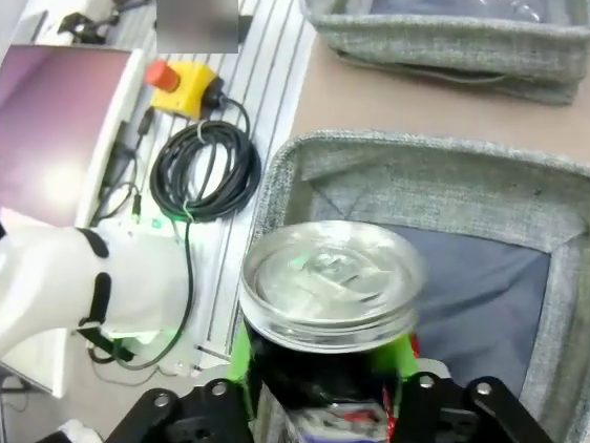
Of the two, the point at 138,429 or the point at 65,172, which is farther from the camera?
the point at 65,172

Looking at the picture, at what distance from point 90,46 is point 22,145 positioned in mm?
220

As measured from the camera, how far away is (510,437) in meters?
0.072

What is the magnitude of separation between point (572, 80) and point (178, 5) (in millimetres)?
489

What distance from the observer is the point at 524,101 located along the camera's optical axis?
25.9cm

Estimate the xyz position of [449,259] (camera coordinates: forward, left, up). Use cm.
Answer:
(26.0, -11.2, -2.7)

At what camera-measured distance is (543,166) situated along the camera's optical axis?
6.96 inches

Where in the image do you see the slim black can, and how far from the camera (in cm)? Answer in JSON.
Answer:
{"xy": [329, 338], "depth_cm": 10.7}

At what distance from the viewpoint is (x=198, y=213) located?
1.593 feet

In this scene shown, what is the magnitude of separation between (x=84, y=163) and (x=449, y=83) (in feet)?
1.807

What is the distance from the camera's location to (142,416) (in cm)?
9.0

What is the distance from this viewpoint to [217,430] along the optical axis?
3.41 inches

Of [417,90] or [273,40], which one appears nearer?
[417,90]

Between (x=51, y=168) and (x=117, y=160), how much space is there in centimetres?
12.6

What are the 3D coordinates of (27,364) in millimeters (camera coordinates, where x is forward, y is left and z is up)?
(550, 502, -257)

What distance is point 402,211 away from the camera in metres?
0.274

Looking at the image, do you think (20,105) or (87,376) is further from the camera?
(87,376)

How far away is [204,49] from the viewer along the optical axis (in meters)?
0.543
